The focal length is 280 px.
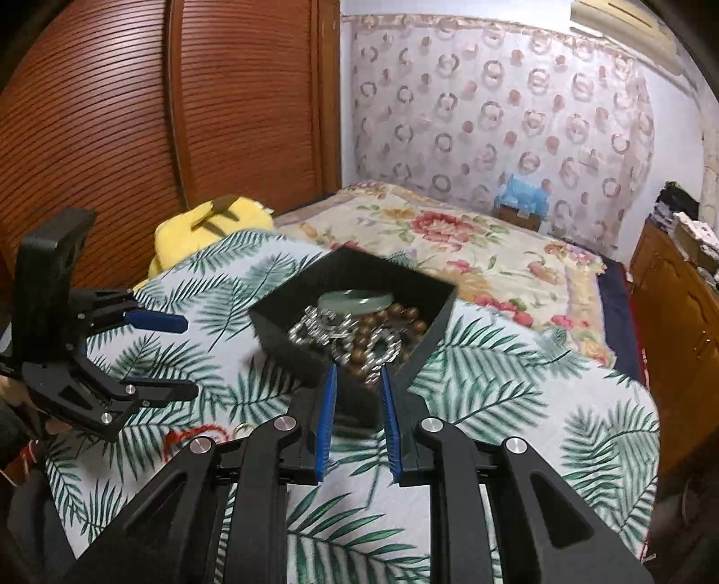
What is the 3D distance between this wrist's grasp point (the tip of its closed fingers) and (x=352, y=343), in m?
0.098

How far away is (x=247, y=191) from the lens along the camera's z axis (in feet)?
3.218

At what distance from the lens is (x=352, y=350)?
210 mm

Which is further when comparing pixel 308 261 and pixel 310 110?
pixel 310 110

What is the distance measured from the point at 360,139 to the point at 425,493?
7.806 ft

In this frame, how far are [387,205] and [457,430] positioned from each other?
126.8cm

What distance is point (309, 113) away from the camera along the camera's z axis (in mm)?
1061

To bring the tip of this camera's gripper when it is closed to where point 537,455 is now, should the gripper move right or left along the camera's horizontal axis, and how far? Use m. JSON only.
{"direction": "right", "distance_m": 0.050}

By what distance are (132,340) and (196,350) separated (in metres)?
0.109

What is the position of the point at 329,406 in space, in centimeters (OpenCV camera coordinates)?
(-1.0, 3.7, 9.4)

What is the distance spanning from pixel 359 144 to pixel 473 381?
7.547ft

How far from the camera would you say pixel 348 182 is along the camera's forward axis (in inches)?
90.70

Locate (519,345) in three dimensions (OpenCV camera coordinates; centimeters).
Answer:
(15.9, 4.1, 23.8)

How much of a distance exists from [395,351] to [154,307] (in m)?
0.317

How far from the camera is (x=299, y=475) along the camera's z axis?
0.065 m

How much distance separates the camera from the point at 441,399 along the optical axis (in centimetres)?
20.5

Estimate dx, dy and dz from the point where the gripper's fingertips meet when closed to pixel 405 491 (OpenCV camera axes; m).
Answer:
(0.030, 0.088, 0.021)

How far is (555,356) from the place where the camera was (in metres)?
0.223

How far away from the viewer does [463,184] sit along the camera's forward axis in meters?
1.801

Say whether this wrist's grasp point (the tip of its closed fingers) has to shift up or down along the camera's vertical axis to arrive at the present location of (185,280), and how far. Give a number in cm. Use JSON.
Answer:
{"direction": "up", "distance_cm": 6.8}

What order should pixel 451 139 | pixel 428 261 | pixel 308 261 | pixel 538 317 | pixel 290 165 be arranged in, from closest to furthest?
pixel 308 261 < pixel 538 317 < pixel 428 261 < pixel 290 165 < pixel 451 139

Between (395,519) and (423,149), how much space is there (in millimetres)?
2156

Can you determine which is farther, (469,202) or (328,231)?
(469,202)

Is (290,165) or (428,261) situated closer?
(428,261)

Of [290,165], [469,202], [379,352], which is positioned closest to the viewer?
[379,352]

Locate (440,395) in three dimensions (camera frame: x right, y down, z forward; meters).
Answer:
(0.066, 0.074, 0.208)

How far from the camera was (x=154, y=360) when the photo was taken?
0.233 meters
